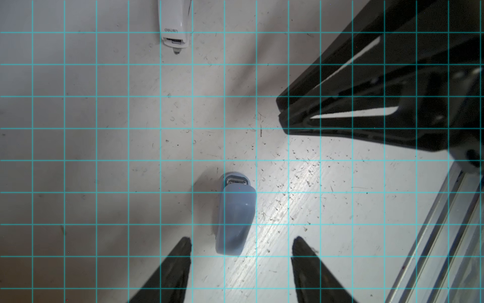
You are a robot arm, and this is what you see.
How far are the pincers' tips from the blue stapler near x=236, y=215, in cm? Around 2.6 centimetres to the blue stapler near x=236, y=215.
